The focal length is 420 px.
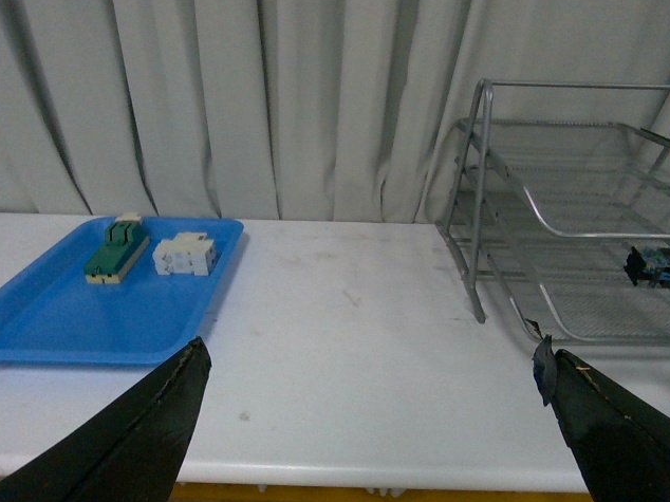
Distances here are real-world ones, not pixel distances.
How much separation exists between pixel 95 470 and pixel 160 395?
1.7cm

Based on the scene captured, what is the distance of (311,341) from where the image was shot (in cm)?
48.7

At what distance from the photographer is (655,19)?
564 millimetres

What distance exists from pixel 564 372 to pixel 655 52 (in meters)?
0.701

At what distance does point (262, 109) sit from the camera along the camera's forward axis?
638 millimetres

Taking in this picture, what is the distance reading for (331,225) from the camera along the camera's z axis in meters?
0.746

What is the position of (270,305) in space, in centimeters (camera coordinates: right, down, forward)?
(-8.3, 7.1, 54.2)

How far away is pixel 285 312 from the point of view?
0.532 metres

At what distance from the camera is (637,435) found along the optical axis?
72 millimetres

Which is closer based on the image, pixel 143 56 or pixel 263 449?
pixel 263 449

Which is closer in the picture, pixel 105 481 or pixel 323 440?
pixel 105 481

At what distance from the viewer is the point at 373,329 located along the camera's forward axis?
1.665 feet

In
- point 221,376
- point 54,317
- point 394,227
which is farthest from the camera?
point 394,227

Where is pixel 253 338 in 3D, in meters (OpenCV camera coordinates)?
(-0.095, 0.102, 0.489)

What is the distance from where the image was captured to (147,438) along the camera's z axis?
74 mm

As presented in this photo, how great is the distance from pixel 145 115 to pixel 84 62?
0.103 metres

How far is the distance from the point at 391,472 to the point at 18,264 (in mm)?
597
